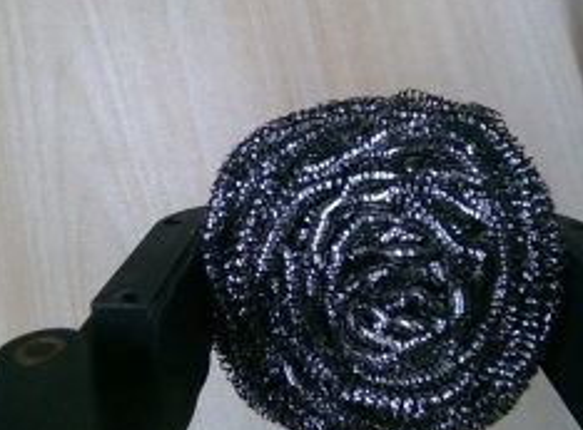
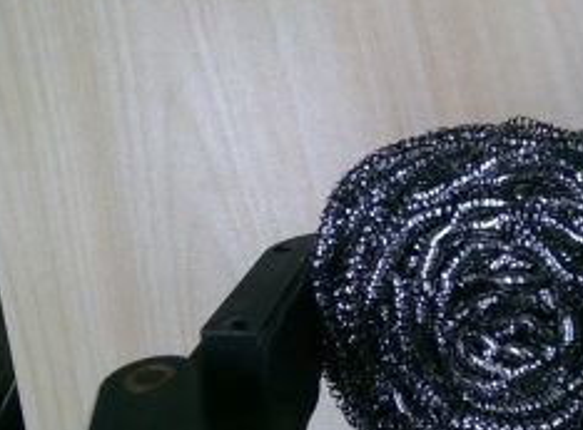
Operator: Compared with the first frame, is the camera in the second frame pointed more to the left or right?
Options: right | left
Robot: left
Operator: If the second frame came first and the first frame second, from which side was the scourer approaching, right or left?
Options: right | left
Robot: right
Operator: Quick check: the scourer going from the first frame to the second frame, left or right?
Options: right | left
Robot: right
